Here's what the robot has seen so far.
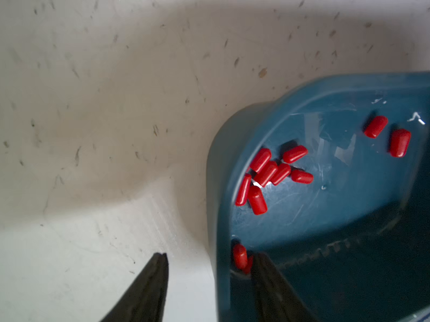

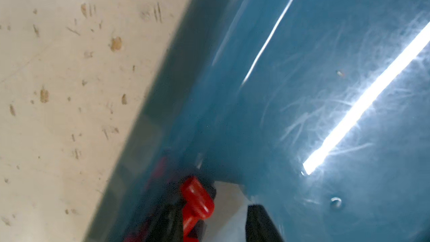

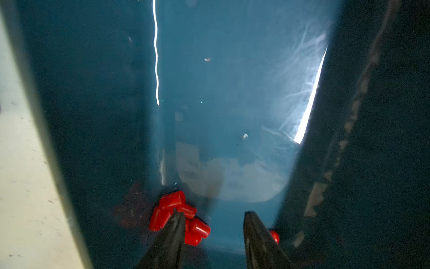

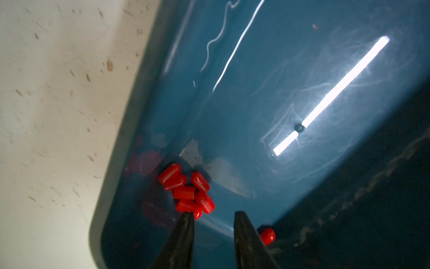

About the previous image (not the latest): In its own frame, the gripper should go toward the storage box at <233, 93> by 1.4 cm to the right and 6.4 cm up.
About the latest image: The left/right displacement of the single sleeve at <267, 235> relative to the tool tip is 4.9 cm to the right.
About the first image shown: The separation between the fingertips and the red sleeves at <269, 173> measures 7.1 cm.
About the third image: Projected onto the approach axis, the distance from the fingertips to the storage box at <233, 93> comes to 4.4 cm.
